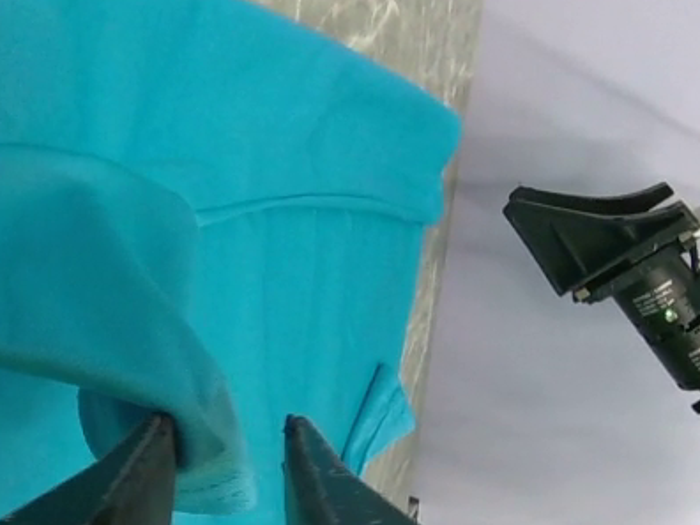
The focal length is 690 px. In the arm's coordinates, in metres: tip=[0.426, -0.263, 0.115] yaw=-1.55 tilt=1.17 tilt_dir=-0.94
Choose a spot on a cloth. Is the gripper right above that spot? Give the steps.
Cloth: at (34, 191)
Where the gripper would land: (216, 424)
Error right in the image ≈ 0.023 m (as if seen from straight overhead; perspective puts the point's pixel left of the landing spot)
Error up in the image ≈ 0.044 m
Image right, in the arm's axes = (cos(yaw), sin(yaw)) = (cos(-1.55), sin(-1.55)) = (0.021, -1.000)
Image up, in the arm's axes = (-sin(yaw), cos(yaw)) = (1.000, 0.021)
Move = error right * image right + error up * image up = 0.023 * (0.021, -1.000) + 0.044 * (1.000, 0.021) = (0.044, -0.022) m
New position = tip + move = (0.426, -0.263) + (0.044, -0.022) = (0.470, -0.285) m
Length of the move = sqrt(0.044^2 + (-0.022)^2) = 0.049 m
Lined up (within 0.02 m)? 0.049 >= 0.02, so no
